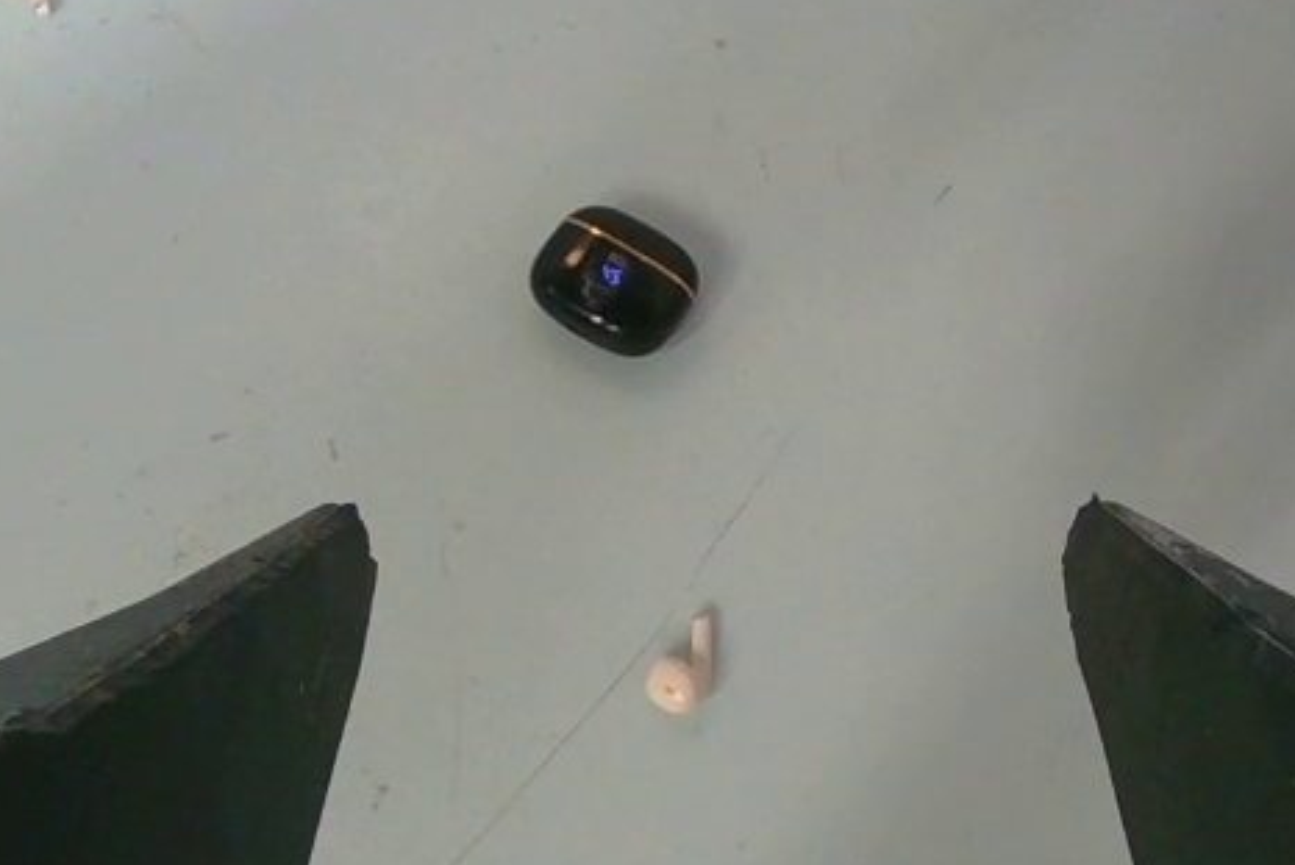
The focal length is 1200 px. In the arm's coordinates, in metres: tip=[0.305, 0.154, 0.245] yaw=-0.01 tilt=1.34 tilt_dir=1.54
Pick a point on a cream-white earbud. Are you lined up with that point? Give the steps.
Cream-white earbud: at (682, 671)
Going straight down, the gripper lands at: (655, 785)
Offset right in the picture: about 0.007 m
Offset up in the picture: about 0.031 m
Picture right, in the arm's axes = (cos(yaw), sin(yaw)) = (cos(-0.01), sin(-0.01)) = (1.000, -0.010)
Picture up, in the arm's axes = (-sin(yaw), cos(yaw)) = (0.010, 1.000)
Move = offset right * picture right + offset up * picture up = 0.007 * (1.000, -0.010) + 0.031 * (0.010, 1.000) = (0.007, 0.031) m
New position = tip + move = (0.305, 0.154) + (0.007, 0.031) = (0.312, 0.185) m
Distance to move = sqrt(0.007^2 + 0.031^2) = 0.032 m
Lined up (within 0.02 m)? 0.032 >= 0.02, so no
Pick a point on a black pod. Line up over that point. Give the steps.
Black pod: at (609, 268)
Going straight down, the gripper lands at: (655, 785)
Offset right in the picture: about -0.020 m
Offset up in the picture: about 0.160 m
Picture right, in the arm's axes = (cos(yaw), sin(yaw)) = (cos(-0.01), sin(-0.01)) = (1.000, -0.010)
Picture up, in the arm's axes = (-sin(yaw), cos(yaw)) = (0.010, 1.000)
Move = offset right * picture right + offset up * picture up = -0.020 * (1.000, -0.010) + 0.160 * (0.010, 1.000) = (-0.018, 0.160) m
New position = tip + move = (0.305, 0.154) + (-0.018, 0.160) = (0.287, 0.314) m
Distance to move = sqrt((-0.018)^2 + 0.160^2) = 0.161 m
Lined up to begin with (within 0.02 m)? 0.161 >= 0.02, so no
